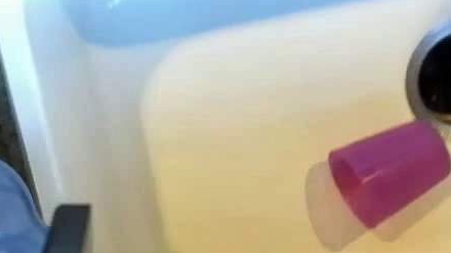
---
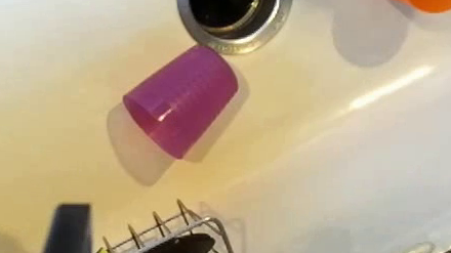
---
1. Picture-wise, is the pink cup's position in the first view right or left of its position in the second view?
right
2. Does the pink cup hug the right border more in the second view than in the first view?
no
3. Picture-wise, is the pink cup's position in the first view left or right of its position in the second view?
right
